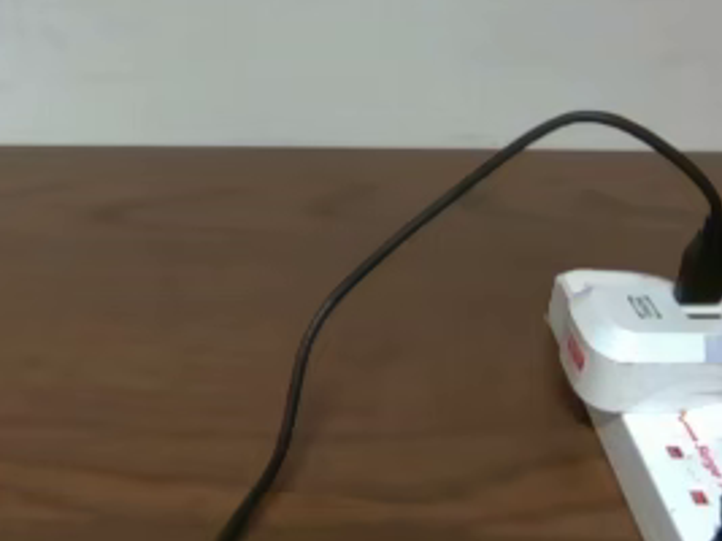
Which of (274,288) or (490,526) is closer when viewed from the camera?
(490,526)

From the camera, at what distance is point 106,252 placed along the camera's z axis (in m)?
0.480

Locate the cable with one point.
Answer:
[296, 382]

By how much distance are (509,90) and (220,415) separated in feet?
1.082

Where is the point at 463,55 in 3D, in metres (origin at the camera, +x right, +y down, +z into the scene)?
(0.064, -0.139, 0.584)

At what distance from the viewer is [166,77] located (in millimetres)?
581

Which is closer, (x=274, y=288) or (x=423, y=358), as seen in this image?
(x=423, y=358)

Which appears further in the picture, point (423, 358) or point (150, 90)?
point (150, 90)

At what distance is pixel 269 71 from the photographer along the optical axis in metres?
0.582

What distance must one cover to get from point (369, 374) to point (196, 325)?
0.295 feet

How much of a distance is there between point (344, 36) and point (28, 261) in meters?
0.249

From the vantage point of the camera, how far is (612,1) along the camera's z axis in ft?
1.875

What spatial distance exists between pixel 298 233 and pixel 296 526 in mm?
223

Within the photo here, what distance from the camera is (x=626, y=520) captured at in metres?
0.332

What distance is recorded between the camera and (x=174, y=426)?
0.360 meters

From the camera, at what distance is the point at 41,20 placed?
0.557 metres

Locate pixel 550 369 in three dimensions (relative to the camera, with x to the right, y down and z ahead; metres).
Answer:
(0.084, 0.045, 0.411)

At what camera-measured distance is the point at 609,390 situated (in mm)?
354
